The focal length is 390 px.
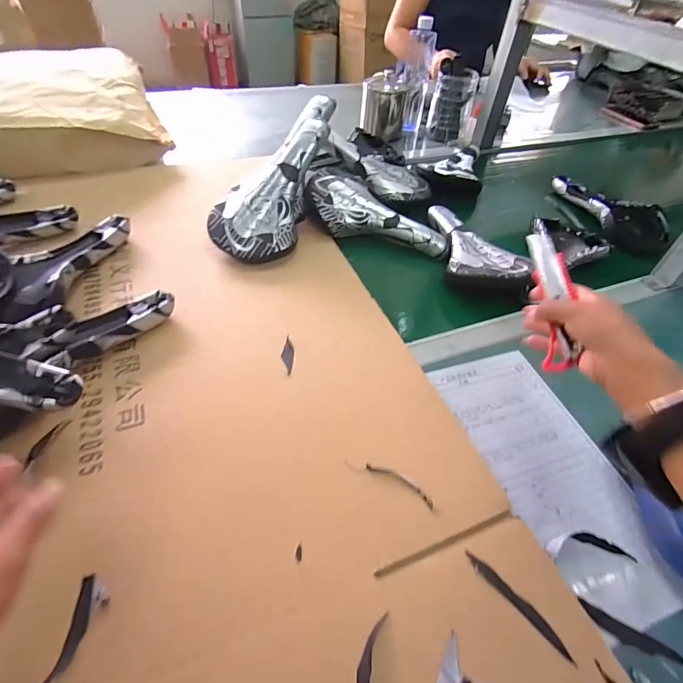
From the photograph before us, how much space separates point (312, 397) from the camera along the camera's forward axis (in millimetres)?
444

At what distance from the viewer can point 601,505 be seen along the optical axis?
40.6 cm

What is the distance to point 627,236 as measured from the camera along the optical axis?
744 millimetres

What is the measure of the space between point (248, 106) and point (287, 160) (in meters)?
0.695

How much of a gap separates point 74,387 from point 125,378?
3.65 inches

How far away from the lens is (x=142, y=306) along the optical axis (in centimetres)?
48.6

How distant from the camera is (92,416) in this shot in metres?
0.410

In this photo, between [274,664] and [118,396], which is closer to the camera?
[274,664]

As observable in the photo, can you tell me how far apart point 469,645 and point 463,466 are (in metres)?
0.140

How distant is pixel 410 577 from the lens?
33.3 centimetres

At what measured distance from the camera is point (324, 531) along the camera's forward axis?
352 mm

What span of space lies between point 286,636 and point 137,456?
0.690ft

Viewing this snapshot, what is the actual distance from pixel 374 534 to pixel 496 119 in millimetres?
964

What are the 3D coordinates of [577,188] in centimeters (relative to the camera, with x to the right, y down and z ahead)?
(50.6, -32.8, 84.2)

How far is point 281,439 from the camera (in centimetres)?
41.2

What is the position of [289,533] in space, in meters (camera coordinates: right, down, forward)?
(-0.046, 0.170, 0.348)

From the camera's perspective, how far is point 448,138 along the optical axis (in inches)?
38.87

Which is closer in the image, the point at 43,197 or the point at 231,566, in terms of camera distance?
the point at 231,566

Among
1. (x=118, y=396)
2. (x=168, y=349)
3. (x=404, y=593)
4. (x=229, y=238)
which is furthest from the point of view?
(x=229, y=238)

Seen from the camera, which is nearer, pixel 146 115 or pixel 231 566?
pixel 231 566

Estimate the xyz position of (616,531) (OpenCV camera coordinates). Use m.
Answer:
(0.271, 0.186, 0.386)

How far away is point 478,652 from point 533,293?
33.8 centimetres

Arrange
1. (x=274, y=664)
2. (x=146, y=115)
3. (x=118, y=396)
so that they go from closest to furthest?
1. (x=274, y=664)
2. (x=118, y=396)
3. (x=146, y=115)
